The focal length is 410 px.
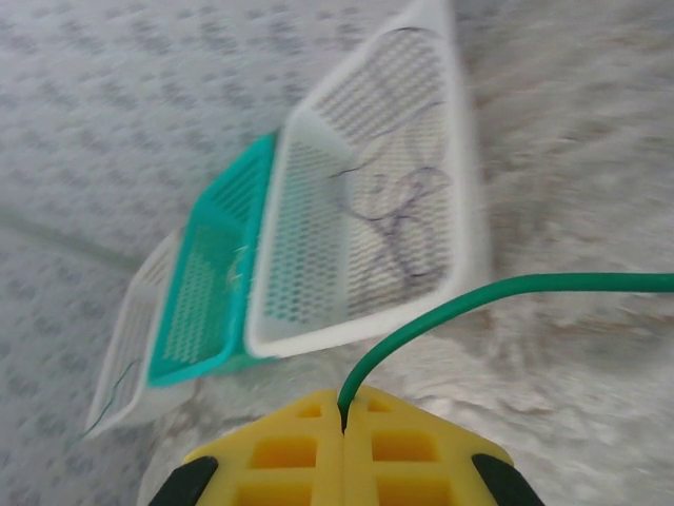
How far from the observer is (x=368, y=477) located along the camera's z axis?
5.8 cm

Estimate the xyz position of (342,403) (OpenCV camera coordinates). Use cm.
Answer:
(0.1, 3.0, 8.2)

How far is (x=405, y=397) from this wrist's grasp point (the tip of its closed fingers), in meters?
0.31

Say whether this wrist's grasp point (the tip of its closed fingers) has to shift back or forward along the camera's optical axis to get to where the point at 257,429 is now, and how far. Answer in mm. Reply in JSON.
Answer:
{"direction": "back", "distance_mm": 20}

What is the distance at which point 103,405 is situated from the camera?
2.545 feet

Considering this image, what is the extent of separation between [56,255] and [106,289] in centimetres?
12.0

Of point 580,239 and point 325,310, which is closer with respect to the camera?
point 580,239

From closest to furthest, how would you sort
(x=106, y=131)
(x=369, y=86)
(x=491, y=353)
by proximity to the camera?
(x=491, y=353) < (x=369, y=86) < (x=106, y=131)

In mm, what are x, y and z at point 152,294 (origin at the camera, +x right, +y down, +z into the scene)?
(-426, 94, 937)

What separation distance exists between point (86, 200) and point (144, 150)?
0.20m

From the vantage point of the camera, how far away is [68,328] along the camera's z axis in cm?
82.1

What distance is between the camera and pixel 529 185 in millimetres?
364

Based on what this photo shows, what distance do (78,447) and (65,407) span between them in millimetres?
77

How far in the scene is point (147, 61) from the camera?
1.812 feet

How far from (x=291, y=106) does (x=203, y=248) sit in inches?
11.75

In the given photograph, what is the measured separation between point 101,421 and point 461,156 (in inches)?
31.66

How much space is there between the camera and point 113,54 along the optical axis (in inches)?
21.39

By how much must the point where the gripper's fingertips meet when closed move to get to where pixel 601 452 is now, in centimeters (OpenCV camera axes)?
(16.3, 8.8, 16.0)

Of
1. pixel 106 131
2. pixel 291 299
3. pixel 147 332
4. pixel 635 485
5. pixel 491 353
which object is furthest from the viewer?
pixel 147 332

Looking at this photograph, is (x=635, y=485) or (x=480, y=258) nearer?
(x=635, y=485)

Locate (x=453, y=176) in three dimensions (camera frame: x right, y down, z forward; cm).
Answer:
(8.1, -5.4, 29.0)

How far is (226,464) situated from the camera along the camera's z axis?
0.203ft

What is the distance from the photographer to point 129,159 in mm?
698

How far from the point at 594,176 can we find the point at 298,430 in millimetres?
339

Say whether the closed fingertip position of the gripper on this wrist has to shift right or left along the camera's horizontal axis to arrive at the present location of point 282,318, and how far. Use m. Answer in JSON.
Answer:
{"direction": "left", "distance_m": 0.061}

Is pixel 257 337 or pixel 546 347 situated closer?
pixel 546 347

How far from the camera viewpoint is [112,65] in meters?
0.56
